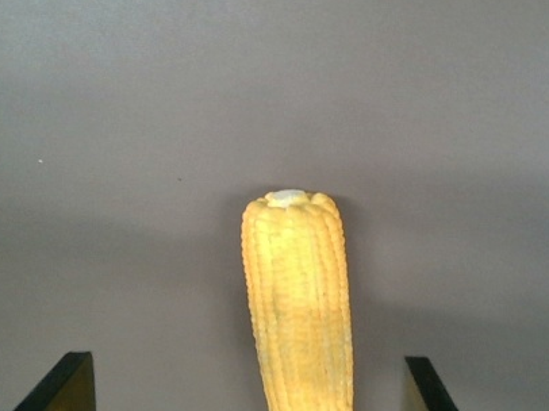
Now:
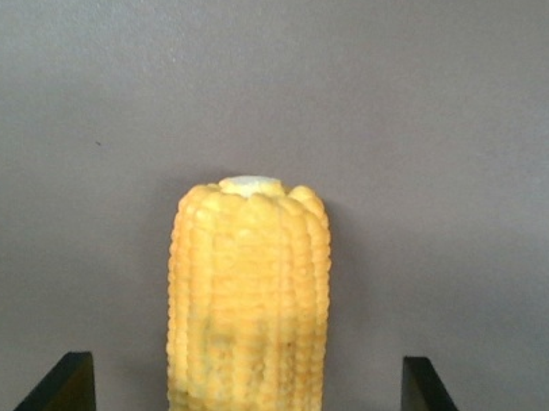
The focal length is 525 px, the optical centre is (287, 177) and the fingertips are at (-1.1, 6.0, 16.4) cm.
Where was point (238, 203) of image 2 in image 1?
[280, 213]
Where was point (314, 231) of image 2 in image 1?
[330, 222]
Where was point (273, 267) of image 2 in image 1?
[308, 250]
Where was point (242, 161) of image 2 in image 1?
[278, 177]
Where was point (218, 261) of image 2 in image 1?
[273, 250]
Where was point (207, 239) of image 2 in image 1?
[265, 238]
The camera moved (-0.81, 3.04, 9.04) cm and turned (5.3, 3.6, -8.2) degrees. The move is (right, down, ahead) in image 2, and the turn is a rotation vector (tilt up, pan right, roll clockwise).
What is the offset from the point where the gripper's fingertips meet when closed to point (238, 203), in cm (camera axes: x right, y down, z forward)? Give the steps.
Match in image 1: (280, 213)
Lens distortion: small
Without the rotation = (280, 213) rotated by (-5.3, -3.6, 8.2) degrees = (238, 259)
Parallax in y = 259 - 203 = 56 px
Pixels from centre = 259 - 177 = 82 px
Depth = (focal length × move down - pixels from centre × move ahead) / parallax = (525 × 3.04 - 82 × 9.04) / 56 = (1596 - 741.28) / 56 = 854.72 / 56 = 15.3 cm
Right of the camera = (x - centre x) × depth / focal length = (238 - 287) × 15.3 / 525 = -1.4 cm
Down from the camera = (y - centre y) × depth / focal length = (203 - 177) × 15.3 / 525 = 0.8 cm
From the fingertips = (right, down, depth) - fingertips = (-1.4, 0.8, 15.3) - (-1.1, 6.0, 16.4) = (-0.3, -5.2, -1.1) cm
Is that point where the fingertips would close? no
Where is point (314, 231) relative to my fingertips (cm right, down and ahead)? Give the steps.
Match in image 1: (330, 222)
Lens distortion: small
Without the rotation = (330, 222) rotated by (-5.3, -3.6, 8.2) degrees = (287, 275)
Parallax in y = 275 - 231 = 44 px
Pixels from centre = 275 - 177 = 98 px
Depth = (focal length × move down - pixels from centre × move ahead) / parallax = (525 × 3.04 - 98 × 9.04) / 44 = (1596 - 885.92) / 44 = 710.08 / 44 = 16.1 cm
Right of the camera = (x - centre x) × depth / focal length = (314 - 287) × 16.1 / 525 = 0.8 cm
Down from the camera = (y - centre y) × depth / focal length = (231 - 177) × 16.1 / 525 = 1.7 cm
From the fingertips = (right, down, depth) - fingertips = (0.8, 1.7, 16.1) - (-1.1, 6.0, 16.4) = (1.9, -4.3, -0.3) cm
Is that point where the fingertips would close? no
